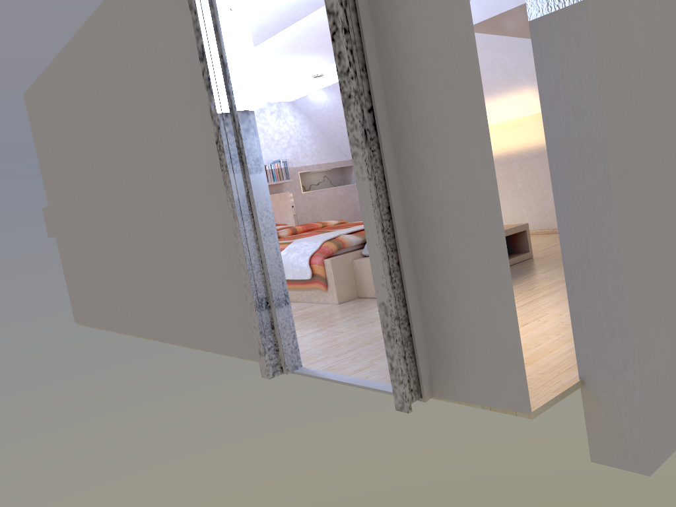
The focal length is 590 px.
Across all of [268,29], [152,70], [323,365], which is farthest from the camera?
[268,29]

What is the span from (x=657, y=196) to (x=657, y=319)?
0.45 metres

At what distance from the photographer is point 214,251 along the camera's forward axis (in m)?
3.44

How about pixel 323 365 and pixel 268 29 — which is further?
pixel 268 29

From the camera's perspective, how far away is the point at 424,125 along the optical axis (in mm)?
2055

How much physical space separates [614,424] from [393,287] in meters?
0.93

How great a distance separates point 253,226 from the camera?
2.87 metres

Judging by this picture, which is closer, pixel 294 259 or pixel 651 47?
pixel 651 47

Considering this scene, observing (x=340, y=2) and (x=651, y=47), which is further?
(x=651, y=47)

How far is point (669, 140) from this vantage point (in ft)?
7.39

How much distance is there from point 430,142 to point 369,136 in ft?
0.79

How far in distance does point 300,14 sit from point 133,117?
1.83 meters

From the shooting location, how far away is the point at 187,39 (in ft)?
10.5

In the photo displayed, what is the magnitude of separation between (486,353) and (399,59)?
1.08 m

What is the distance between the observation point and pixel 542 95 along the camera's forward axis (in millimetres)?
2072

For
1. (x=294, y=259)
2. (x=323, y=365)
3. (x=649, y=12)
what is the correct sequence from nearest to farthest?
1. (x=649, y=12)
2. (x=323, y=365)
3. (x=294, y=259)

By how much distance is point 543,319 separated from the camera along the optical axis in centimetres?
309

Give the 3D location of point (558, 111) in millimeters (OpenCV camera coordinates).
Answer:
(767, -496, 2041)

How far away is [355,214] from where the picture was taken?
28.5 ft

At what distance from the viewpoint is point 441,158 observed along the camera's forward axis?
6.65ft

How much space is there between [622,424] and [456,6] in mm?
1550

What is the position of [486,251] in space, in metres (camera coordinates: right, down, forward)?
(0.50, -0.01, 1.96)

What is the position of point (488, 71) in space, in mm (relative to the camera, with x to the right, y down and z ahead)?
(1550, -1878, 6044)
